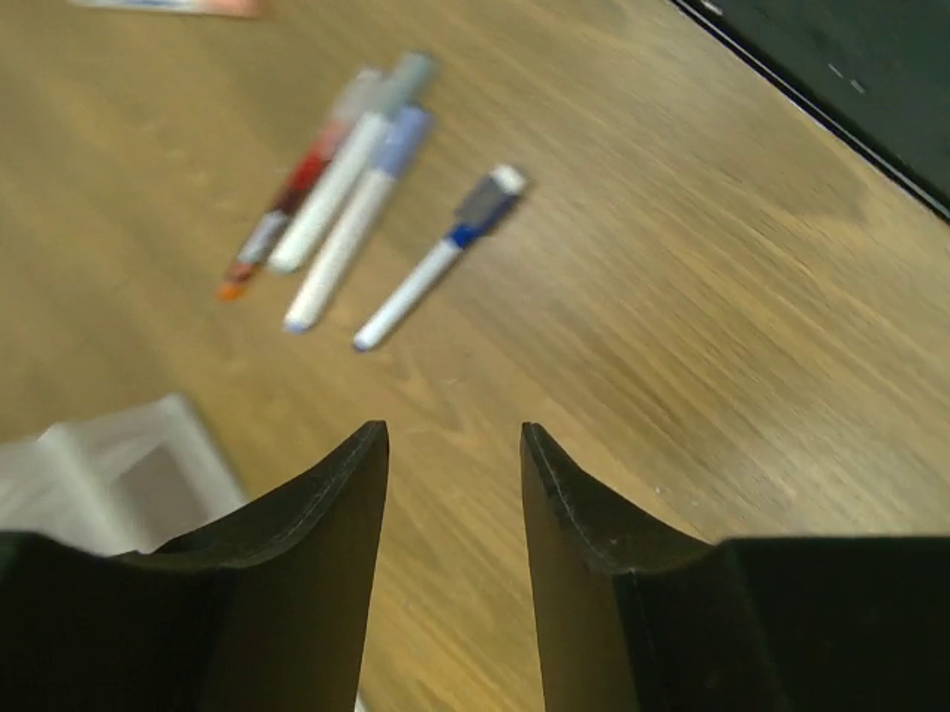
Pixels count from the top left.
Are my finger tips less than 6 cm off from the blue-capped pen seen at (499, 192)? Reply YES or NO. NO
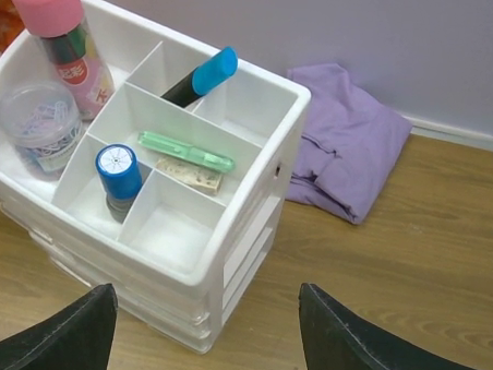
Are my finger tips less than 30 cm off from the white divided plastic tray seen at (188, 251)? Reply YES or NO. YES
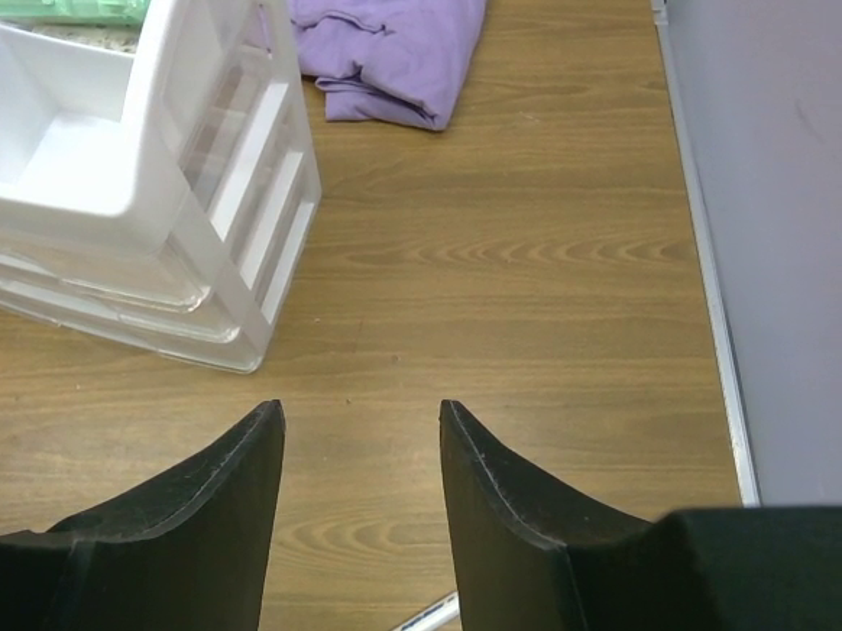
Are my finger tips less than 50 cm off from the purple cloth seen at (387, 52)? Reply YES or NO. YES
